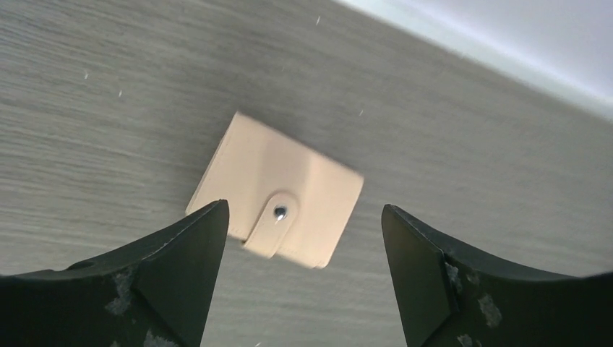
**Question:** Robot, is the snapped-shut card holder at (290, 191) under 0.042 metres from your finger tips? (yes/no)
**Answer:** No

